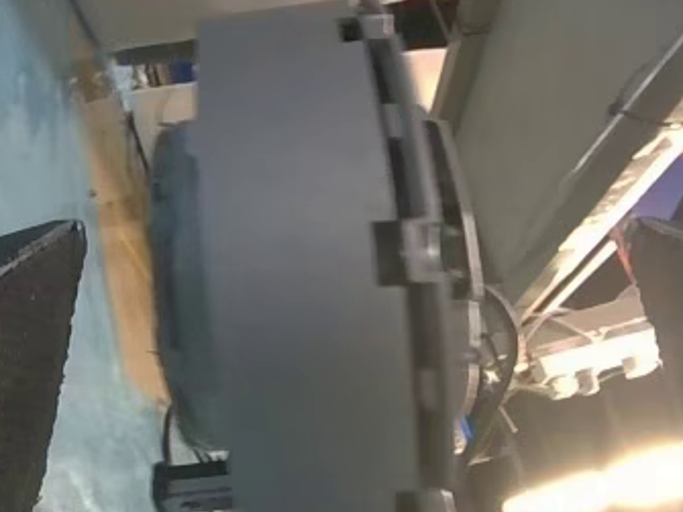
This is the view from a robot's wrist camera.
### is the housing at [296, 292] closer than 60 mm to the camera
No.

### is the spot at pixel [100, 508] closer than 880 mm to the camera
Yes.

### is the spot at pixel [39, 49] closer than 1100 mm to the camera
Yes.

### is the spot at pixel [266, 268] closer than 49 mm to the camera
No.

### is the spot at pixel [582, 149] closer than 300 mm to the camera
No.

### is the spot at pixel [70, 270] closer than 70 mm to the camera
No.

### Where along the depth axis is the spot at pixel [645, 235], counting from the camera? Tell me briefly.
109 mm.

